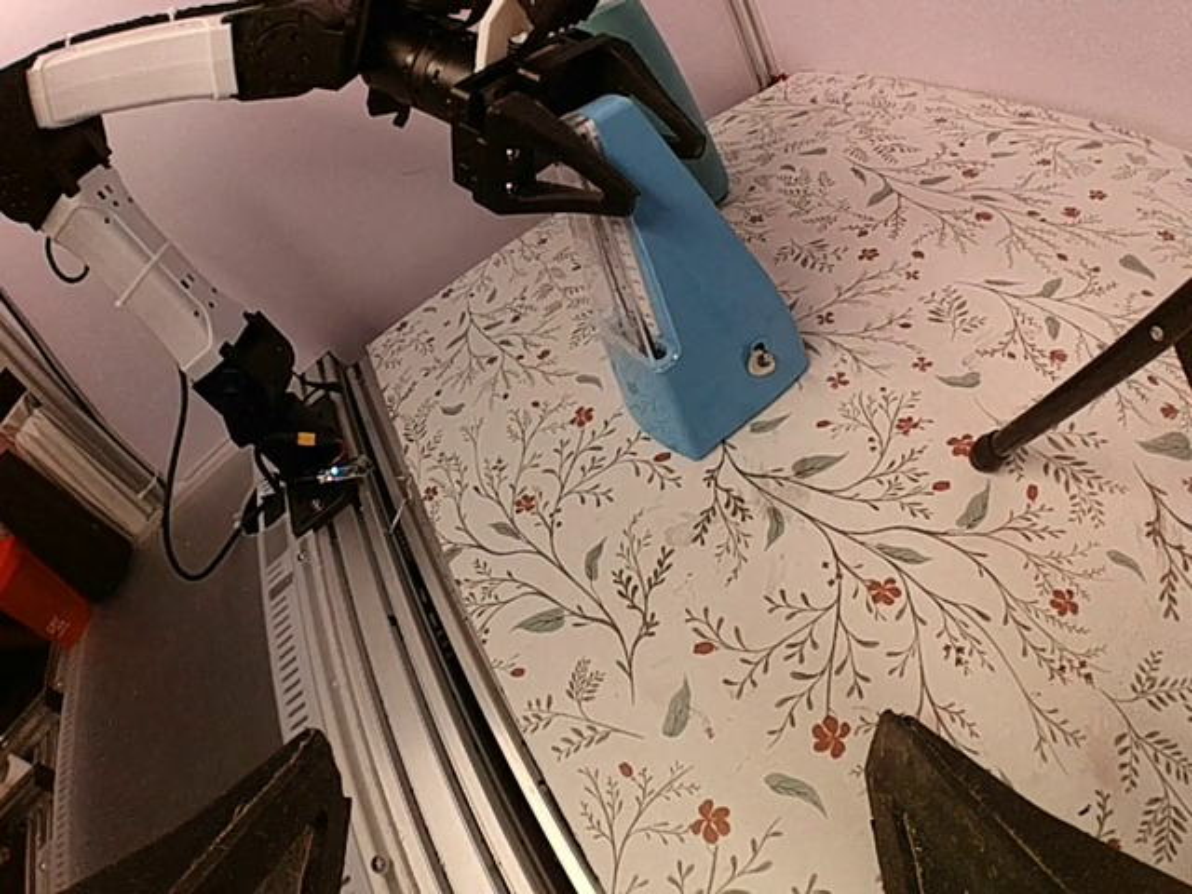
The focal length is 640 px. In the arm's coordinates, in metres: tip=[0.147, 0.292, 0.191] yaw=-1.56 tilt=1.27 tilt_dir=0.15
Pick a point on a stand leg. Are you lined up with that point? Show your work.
Stand leg: at (1120, 367)
Going straight down, the gripper lands at: (789, 865)
Error right in the picture ~ 0.165 m
Error up in the picture ~ 0.103 m
Picture right, in the arm's axes = (cos(yaw), sin(yaw)) = (cos(-1.56), sin(-1.56)) = (0.011, -1.000)
Picture up, in the arm's axes = (-sin(yaw), cos(yaw)) = (1.000, 0.011)
Move = error right * picture right + error up * picture up = 0.165 * (0.011, -1.000) + 0.103 * (1.000, 0.011) = (0.105, -0.164) m
New position = tip + move = (0.147, 0.292) + (0.105, -0.164) = (0.252, 0.128) m
Distance to move = sqrt(0.105**2 + (-0.164)**2) = 0.195 m
Lined up (within 0.02 m)? 0.195 >= 0.02, so no
